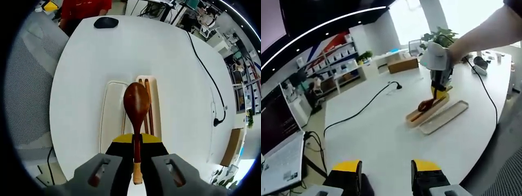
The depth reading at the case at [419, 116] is 43.1 cm.
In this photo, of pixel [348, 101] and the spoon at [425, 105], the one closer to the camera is the spoon at [425, 105].
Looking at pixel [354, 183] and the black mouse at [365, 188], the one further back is the black mouse at [365, 188].
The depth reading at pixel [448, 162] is 23.8 cm.
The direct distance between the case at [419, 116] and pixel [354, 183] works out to 39.3 cm.
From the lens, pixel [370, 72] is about 302.7 cm away.
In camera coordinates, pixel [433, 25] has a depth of 249.7 cm.
